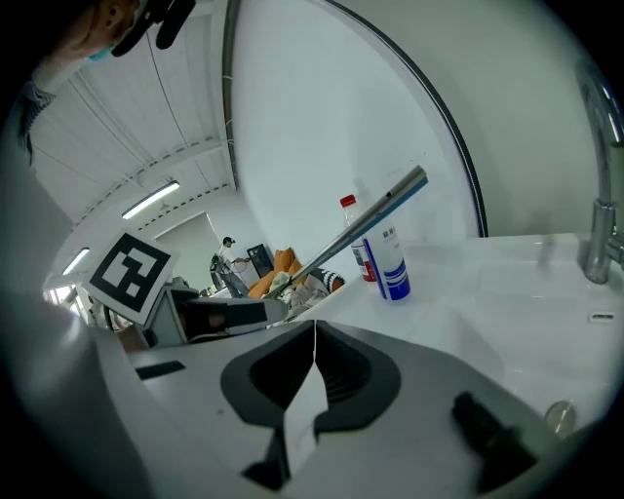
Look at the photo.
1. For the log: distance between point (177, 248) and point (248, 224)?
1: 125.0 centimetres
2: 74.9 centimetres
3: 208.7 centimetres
3
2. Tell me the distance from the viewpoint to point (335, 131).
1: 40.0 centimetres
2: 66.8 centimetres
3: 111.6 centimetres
1
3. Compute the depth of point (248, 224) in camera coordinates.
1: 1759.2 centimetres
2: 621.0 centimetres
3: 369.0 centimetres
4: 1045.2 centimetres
3
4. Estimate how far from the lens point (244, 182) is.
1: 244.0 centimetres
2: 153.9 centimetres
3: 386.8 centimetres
1
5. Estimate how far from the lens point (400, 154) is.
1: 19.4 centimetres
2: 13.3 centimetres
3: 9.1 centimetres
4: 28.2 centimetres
4
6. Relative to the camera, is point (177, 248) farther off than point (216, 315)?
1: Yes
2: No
1
